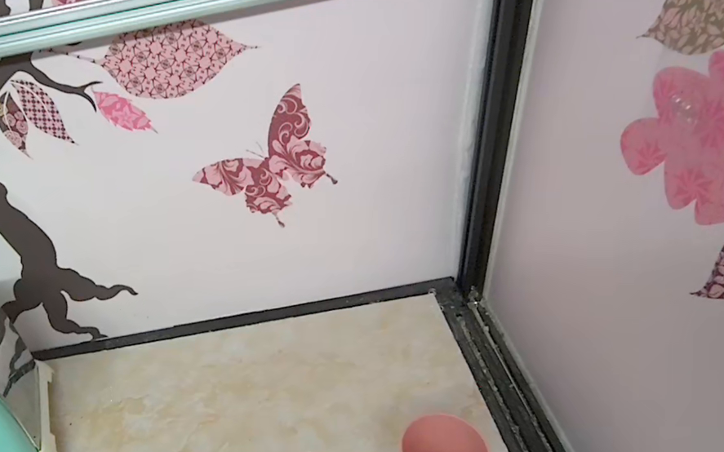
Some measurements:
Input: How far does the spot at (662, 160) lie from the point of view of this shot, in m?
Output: 0.481 m, roughly.
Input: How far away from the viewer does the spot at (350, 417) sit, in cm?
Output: I'd estimate 65.1 cm.
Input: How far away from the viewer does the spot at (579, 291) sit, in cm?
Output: Estimated at 61.6 cm.
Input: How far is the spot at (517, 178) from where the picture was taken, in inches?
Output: It's 28.0 in away.
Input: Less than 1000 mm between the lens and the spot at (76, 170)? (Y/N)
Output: Y
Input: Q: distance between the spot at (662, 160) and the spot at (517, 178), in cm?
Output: Around 23.6 cm.
